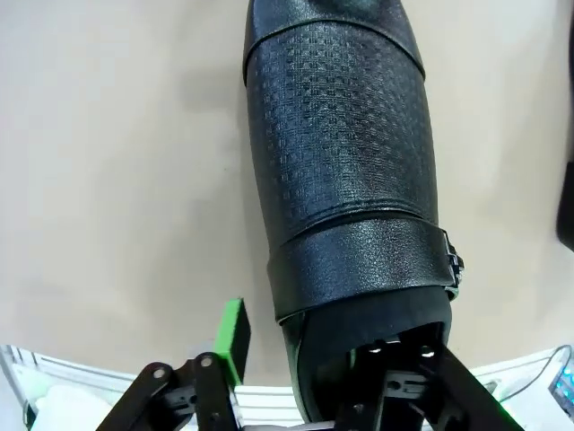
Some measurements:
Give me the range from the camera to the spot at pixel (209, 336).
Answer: 19.7 centimetres.
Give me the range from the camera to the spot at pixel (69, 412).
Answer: 31.7 centimetres.
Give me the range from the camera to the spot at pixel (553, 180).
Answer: 19.7 centimetres.
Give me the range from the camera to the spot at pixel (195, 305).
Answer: 18.9 centimetres.
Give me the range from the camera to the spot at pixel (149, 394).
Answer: 9.0 centimetres.
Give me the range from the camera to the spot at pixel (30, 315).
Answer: 17.6 centimetres.
